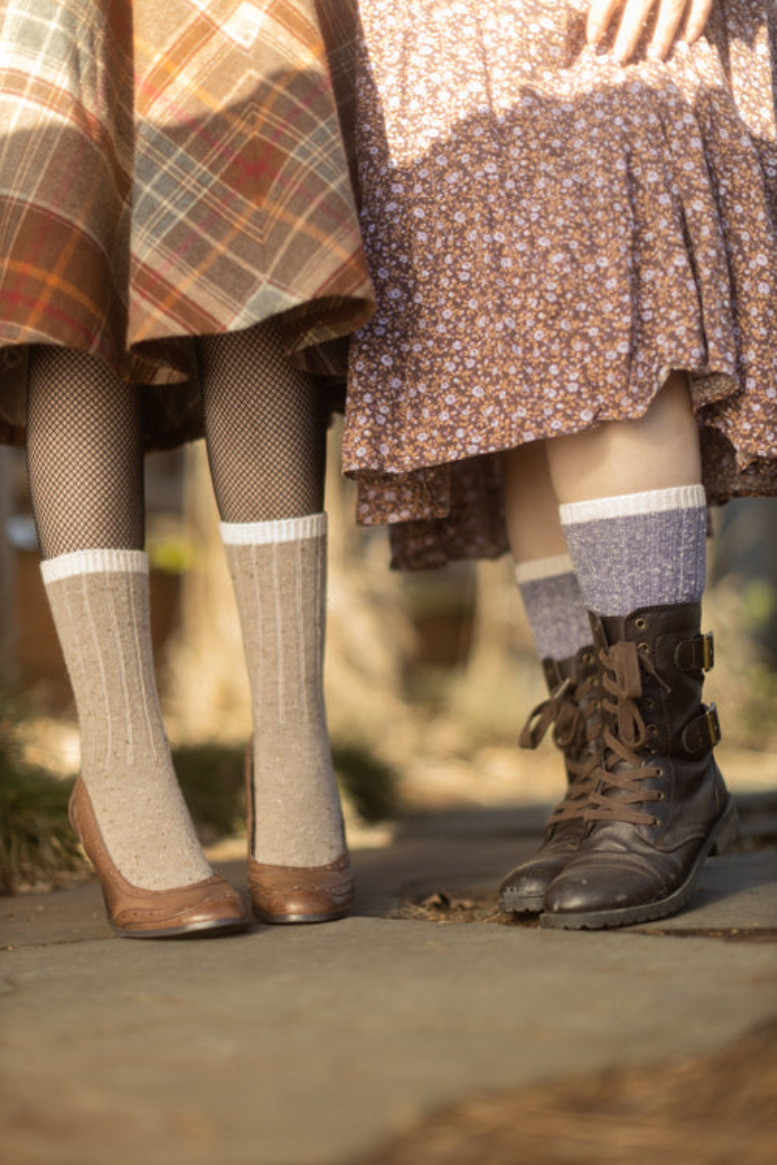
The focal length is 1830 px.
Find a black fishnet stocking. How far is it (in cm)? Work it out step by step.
Pixel: (83, 454)
Endpoints: (67, 348), (95, 549)
Apparent span = √((95 - 67)² + (549 - 348)²) = 203 px
Actual span ≈ 14.1 cm
Depth = focal length × actual span / apparent span = 1830 × 14.1 / 203 = 127.1 cm
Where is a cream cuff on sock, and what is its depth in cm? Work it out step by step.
Pixel: (633, 505)
Endpoints: (560, 514), (706, 494)
Apparent span = √((706 - 560)² + (514 - 494)²) = 147 px
Actual span ≈ 10.3 cm
Depth = focal length × actual span / apparent span = 1830 × 10.3 / 147 = 128.2 cm
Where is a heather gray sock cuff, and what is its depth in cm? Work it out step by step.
Pixel: (639, 549)
Endpoints: (572, 559), (706, 538)
Apparent span = √((706 - 572)² + (559 - 538)²) = 136 px
Actual span ≈ 9.5 cm
Depth = focal length × actual span / apparent span = 1830 × 9.5 / 136 = 127.8 cm
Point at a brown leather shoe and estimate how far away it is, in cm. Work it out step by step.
Pixel: (647, 777)
Endpoints: (625, 923), (678, 603)
Apparent span = √((678 - 625)² + (923 - 603)²) = 324 px
Actual span ≈ 22.6 cm
Depth = focal length × actual span / apparent span = 1830 × 22.6 / 324 = 127.6 cm
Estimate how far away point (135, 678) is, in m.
1.26
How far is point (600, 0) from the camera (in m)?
1.29
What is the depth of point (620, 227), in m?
1.26
